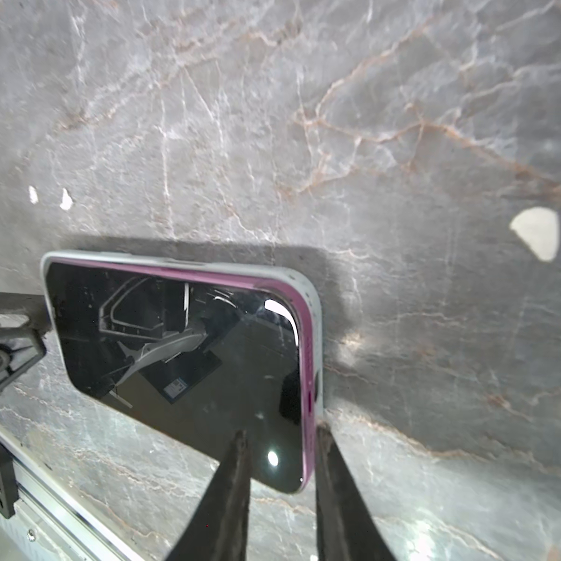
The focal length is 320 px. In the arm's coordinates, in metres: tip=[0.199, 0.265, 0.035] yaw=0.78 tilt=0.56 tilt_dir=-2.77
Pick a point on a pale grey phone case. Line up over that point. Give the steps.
Pale grey phone case: pixel (312, 296)
Where the gripper would land: (292, 428)
Offset right in the image ≈ 0.000 m
Offset up in the image ≈ 0.039 m
Image right, in the arm's axes = (cos(yaw), sin(yaw)) = (cos(0.78), sin(0.78)) = (0.711, 0.703)
Image up, in the arm's axes = (-sin(yaw), cos(yaw)) = (-0.703, 0.711)
Move = offset right × image right + offset up × image up = 0.000 × (0.711, 0.703) + 0.039 × (-0.703, 0.711) = (-0.027, 0.028) m
Goal = tip + move = (0.199, 0.265) + (-0.027, 0.028) = (0.172, 0.293) m
Length of the move = √((-0.027)² + 0.028²) = 0.039 m
Lined up to begin with (within 0.02 m)? 0.039 ≥ 0.02, so no
